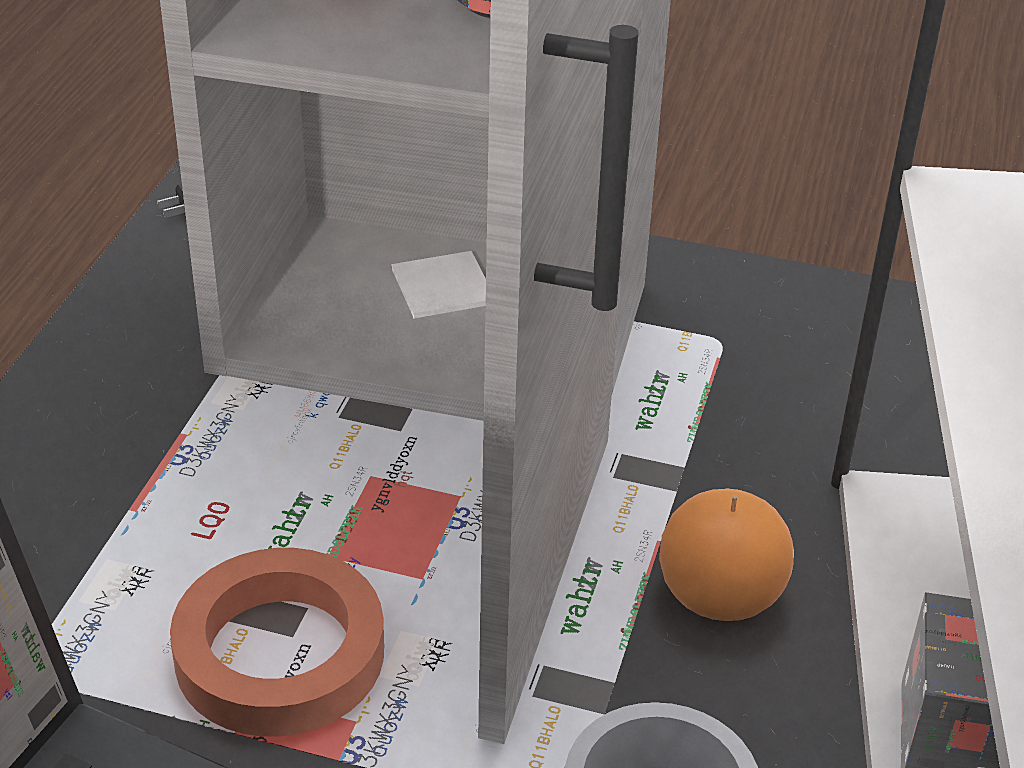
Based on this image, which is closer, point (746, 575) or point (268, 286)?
point (746, 575)

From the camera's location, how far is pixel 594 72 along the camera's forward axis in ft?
2.531

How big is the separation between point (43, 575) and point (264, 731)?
0.177m

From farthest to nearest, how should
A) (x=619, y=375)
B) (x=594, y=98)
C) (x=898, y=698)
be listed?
(x=619, y=375) → (x=898, y=698) → (x=594, y=98)

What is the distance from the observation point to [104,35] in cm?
276.0

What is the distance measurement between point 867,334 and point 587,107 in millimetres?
273

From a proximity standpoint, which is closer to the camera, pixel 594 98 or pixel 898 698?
pixel 594 98

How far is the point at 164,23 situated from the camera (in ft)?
3.113

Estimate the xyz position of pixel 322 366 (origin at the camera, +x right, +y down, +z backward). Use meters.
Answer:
(-0.121, -0.011, -1.095)

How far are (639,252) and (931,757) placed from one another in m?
0.407

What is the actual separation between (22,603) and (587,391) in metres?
0.315

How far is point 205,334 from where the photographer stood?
3.575 feet

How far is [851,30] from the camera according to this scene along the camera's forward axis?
9.291ft

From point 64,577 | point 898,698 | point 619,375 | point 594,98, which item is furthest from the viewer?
point 619,375

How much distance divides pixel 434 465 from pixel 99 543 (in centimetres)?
20.4

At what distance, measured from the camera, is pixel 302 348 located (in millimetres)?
1109

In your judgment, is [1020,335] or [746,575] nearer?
[1020,335]

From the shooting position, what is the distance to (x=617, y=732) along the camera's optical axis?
843 millimetres

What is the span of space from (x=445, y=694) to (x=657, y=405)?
0.887ft

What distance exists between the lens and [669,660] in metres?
0.936

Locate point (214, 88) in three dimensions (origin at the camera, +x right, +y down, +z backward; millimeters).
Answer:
(-173, -172, -1002)

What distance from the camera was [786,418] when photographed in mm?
1091

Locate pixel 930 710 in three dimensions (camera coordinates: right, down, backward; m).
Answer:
(0.201, 0.156, -0.823)
